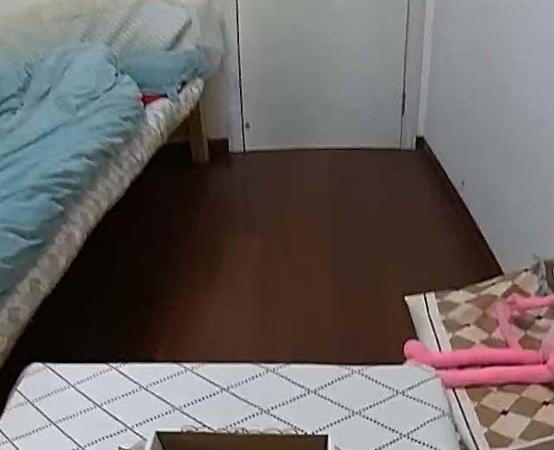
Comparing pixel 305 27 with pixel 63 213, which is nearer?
pixel 63 213

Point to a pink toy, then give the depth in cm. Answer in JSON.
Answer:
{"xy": [527, 334], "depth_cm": 99.3}

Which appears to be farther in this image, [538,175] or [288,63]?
[288,63]

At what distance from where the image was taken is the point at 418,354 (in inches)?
37.33

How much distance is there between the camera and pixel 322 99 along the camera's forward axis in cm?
257.9

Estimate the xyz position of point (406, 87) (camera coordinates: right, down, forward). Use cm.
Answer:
(60.8, -69.9, 251.2)

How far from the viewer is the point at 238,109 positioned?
261.8 centimetres

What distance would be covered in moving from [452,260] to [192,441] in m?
1.41

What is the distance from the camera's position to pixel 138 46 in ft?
7.49

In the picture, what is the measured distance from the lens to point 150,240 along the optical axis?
1.94m

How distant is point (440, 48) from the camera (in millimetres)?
2205

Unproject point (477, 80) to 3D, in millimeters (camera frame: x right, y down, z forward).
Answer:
(665, -530, 1708)

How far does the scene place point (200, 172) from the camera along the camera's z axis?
251.2 centimetres

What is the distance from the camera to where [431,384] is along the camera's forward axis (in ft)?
1.99

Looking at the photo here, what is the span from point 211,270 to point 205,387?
110.2 centimetres

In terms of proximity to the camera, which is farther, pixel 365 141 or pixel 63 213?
pixel 365 141

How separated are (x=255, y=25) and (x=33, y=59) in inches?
39.82

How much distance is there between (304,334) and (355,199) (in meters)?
0.89
